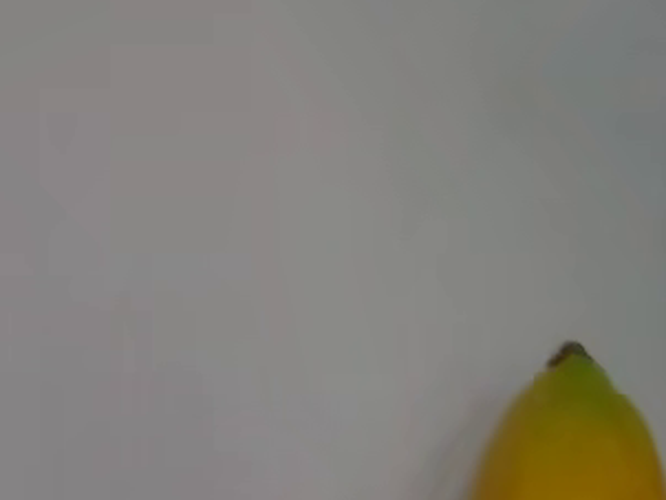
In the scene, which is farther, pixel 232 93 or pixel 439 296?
pixel 232 93

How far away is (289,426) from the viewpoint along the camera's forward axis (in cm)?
26.0

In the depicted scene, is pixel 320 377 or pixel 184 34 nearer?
pixel 320 377

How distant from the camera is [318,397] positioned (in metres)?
0.265

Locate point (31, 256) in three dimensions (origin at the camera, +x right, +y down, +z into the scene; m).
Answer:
(-0.062, 0.001, 0.278)

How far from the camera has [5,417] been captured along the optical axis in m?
0.252

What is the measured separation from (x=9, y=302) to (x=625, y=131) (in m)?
0.155

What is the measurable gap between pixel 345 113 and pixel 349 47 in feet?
0.081

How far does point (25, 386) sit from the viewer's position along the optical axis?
10.13 inches

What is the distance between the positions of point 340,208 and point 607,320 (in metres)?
0.064

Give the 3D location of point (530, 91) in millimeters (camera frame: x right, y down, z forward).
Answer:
(50, -40, 337)

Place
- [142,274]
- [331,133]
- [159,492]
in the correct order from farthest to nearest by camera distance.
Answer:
[331,133] > [142,274] > [159,492]

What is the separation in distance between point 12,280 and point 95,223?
0.075 feet

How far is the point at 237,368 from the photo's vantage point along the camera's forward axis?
0.267 metres

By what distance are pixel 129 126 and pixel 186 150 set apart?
1.5 centimetres

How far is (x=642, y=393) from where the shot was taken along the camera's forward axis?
278 mm

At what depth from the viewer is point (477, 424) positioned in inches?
10.50

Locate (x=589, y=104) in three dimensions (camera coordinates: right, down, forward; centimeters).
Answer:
(6.5, -3.7, 33.7)

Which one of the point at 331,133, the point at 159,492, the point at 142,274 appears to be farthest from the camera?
the point at 331,133

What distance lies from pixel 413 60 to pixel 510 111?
0.028m

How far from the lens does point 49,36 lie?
1.059 feet

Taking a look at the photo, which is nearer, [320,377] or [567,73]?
[320,377]

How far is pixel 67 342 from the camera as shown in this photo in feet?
0.870
